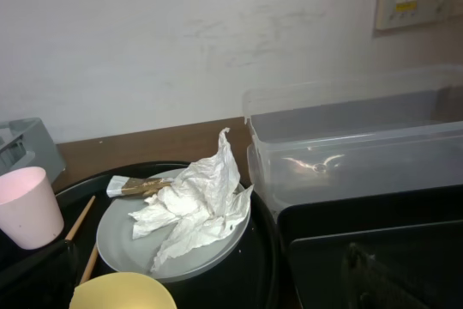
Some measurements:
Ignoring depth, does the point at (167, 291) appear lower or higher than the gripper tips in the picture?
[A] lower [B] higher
A

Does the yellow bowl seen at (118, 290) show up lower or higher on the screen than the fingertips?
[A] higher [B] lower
B

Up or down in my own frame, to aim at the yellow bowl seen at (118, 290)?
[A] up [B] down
B

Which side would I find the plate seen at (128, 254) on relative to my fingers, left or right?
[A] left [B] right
A

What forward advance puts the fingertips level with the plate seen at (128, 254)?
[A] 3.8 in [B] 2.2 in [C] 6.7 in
C

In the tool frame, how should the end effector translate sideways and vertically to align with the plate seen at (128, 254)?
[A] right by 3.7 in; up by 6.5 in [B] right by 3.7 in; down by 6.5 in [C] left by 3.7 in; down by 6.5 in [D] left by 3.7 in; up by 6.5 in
C

